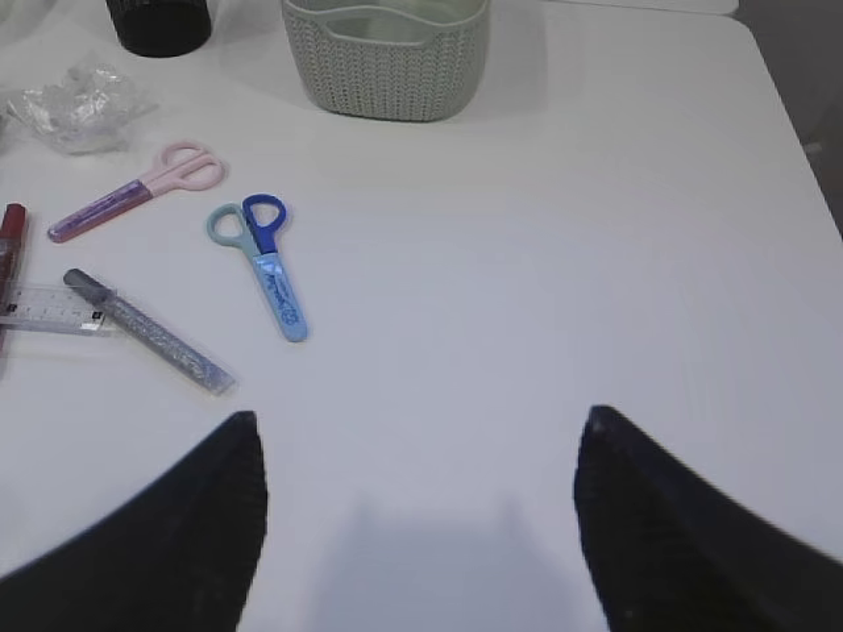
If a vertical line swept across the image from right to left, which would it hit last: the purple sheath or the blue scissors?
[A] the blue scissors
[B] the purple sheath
B
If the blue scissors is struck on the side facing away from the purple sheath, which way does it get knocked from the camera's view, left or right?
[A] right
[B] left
B
